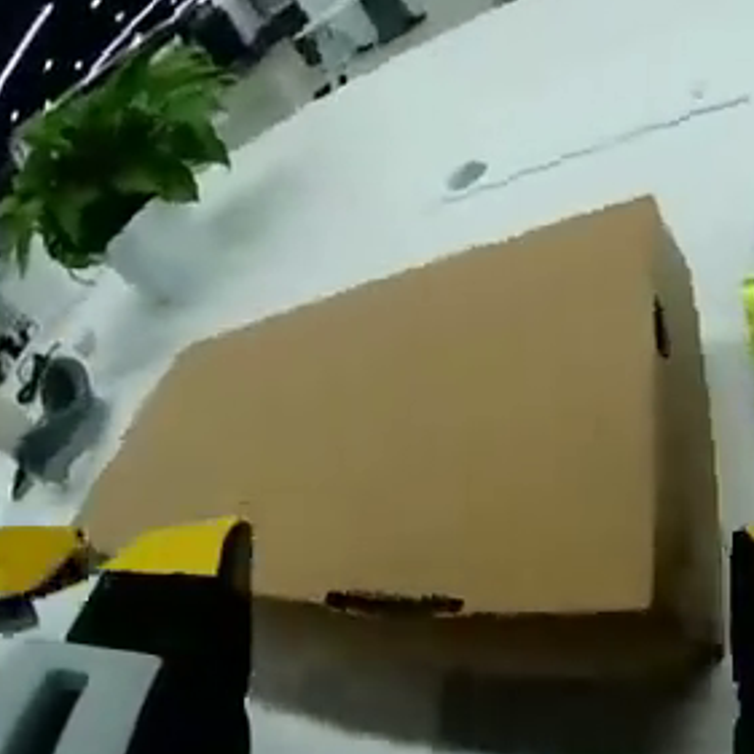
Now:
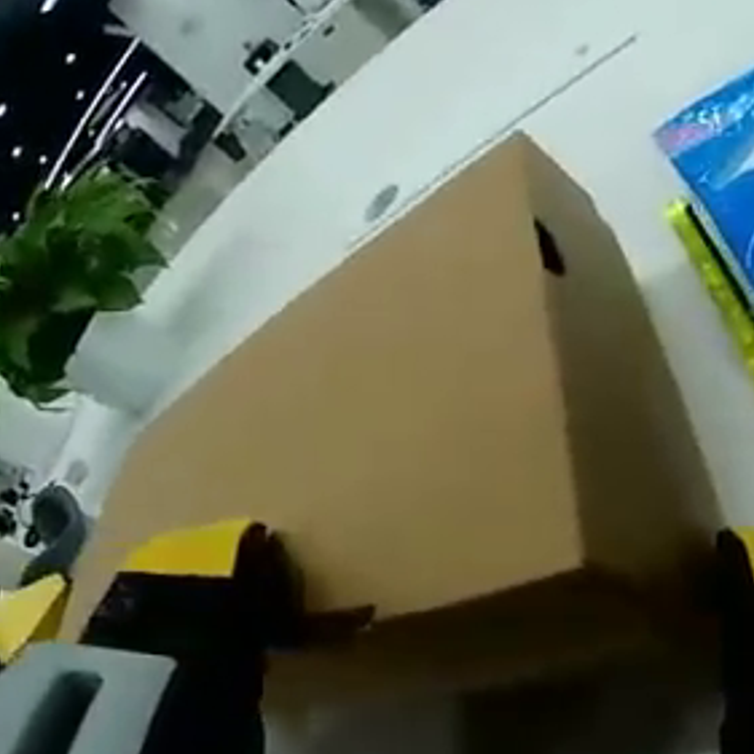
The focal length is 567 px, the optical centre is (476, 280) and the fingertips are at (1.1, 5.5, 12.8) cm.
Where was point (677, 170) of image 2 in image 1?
out of view
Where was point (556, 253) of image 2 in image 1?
[665, 334]
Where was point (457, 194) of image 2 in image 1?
[575, 238]
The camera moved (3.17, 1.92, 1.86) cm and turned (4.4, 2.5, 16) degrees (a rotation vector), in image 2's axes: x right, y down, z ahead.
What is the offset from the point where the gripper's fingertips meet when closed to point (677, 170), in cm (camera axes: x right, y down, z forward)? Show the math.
Match in image 1: out of view, so can't triangulate
Depth by eye: about 17.8 cm
Right of the camera: about 6.7 cm
Down from the camera: about -3.7 cm
From the fingertips = (right, down, depth) - fingertips = (6.7, -3.7, 17.8) - (1.1, 5.5, 12.8) = (5.6, -9.2, 5.0) cm
Is that point where the fingertips would close? no
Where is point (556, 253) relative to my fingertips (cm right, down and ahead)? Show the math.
Match in image 1: (665, 334)
Lens distortion: too large to triangulate
Depth by eye: about 13.6 cm
Right of the camera = (x - centre x) * depth / focal length = (556 - 476) * 13.6 / 567 = 1.9 cm
Down from the camera = (y - centre y) * depth / focal length = (253 - 280) * 13.6 / 567 = -0.6 cm
From the fingertips = (right, down, depth) - fingertips = (1.9, -0.6, 13.6) - (1.1, 5.5, 12.8) = (0.8, -6.1, 0.8) cm
Is that point where the fingertips would close? no
